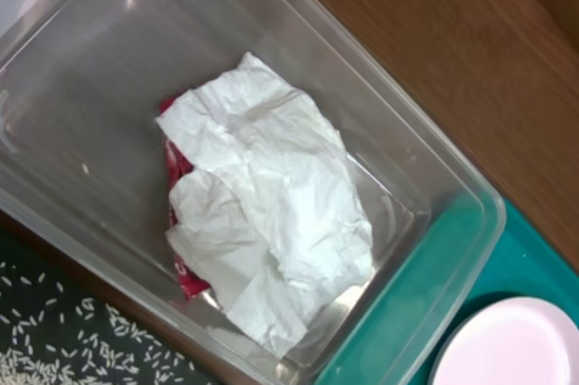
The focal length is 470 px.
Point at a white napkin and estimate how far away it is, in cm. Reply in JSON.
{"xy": [270, 235], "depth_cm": 30.5}
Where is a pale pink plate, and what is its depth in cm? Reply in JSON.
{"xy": [512, 368], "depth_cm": 44.5}
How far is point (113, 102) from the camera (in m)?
0.31
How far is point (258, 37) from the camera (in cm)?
33.2
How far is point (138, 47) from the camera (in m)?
0.32
